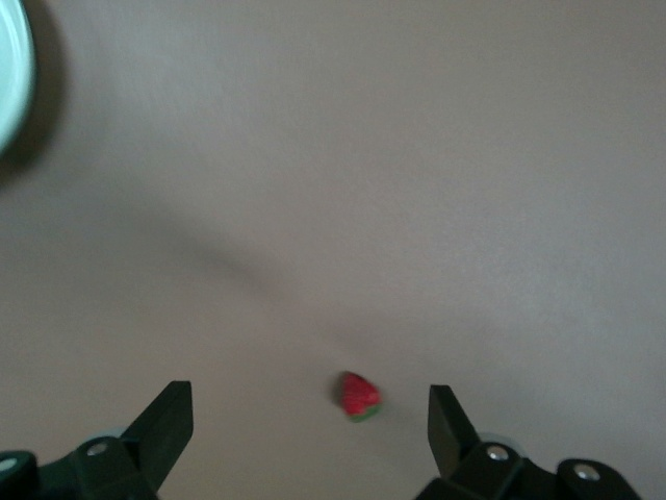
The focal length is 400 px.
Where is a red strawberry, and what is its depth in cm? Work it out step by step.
Location: (361, 400)
Edge pixels: (361, 376), (361, 420)
Size in pixels = 420 - 376 = 44 px
True size ≈ 3.4 cm
Distance from the camera = focal length * true size / size in pixels = 400 * 3.4 / 44 = 30.9 cm
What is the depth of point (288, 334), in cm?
33.1
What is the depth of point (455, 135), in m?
0.316
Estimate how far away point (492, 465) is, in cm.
10.0
